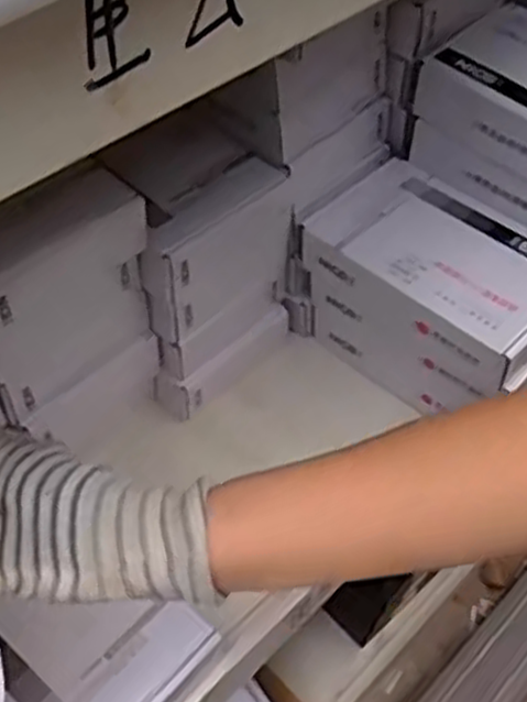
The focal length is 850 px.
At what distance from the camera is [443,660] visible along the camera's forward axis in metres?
1.401

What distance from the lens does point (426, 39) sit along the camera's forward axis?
2.125 ft

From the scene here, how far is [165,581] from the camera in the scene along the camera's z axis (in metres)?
0.347

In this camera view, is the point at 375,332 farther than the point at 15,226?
Yes

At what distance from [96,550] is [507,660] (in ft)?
4.001

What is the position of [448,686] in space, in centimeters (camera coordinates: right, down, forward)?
(30.0, 54.1, 137.3)

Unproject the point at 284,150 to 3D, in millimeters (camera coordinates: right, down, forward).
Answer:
(16, -151, 635)

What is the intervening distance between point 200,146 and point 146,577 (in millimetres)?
383

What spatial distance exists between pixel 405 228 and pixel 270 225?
0.110m

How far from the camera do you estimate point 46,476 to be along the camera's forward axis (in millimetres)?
353

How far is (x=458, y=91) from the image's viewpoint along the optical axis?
2.097 ft

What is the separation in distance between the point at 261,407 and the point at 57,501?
1.240ft

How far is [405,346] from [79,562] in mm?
389

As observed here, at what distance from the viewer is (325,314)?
2.402 ft

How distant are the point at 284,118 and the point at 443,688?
1077mm

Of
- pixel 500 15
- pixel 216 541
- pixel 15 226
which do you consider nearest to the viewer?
pixel 216 541

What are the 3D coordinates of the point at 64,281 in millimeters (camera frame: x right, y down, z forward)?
(-129, -46, 562)

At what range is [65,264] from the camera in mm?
557

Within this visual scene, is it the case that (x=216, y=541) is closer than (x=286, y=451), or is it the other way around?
(x=216, y=541)

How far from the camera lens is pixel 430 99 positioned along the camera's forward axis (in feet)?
2.173

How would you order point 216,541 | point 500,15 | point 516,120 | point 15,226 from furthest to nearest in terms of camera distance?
point 500,15
point 516,120
point 15,226
point 216,541

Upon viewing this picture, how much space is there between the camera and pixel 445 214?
2.188ft
